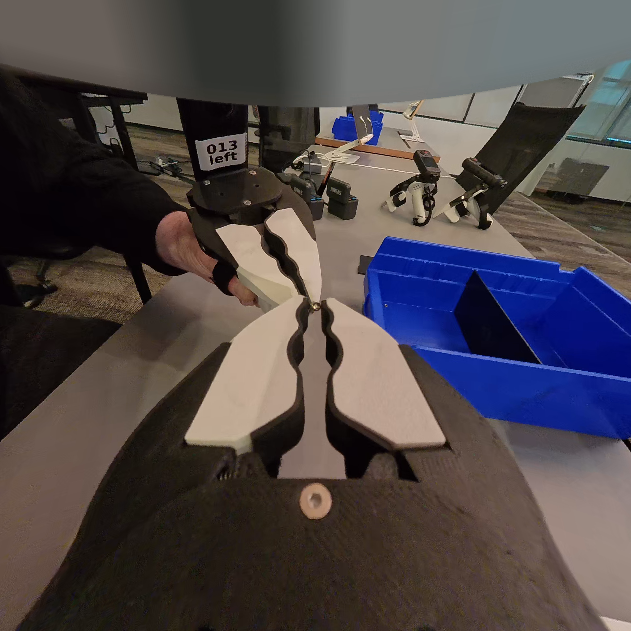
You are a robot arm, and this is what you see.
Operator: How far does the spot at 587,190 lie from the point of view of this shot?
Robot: Maybe 406 centimeters.
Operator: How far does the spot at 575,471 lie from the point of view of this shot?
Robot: Maybe 25 centimeters.
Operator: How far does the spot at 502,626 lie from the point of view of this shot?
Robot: Maybe 4 centimeters.
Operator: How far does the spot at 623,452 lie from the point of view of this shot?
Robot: Maybe 27 centimeters.
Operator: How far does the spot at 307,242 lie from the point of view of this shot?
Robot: Maybe 19 centimeters.
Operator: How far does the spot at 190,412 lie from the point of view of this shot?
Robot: Maybe 7 centimeters.
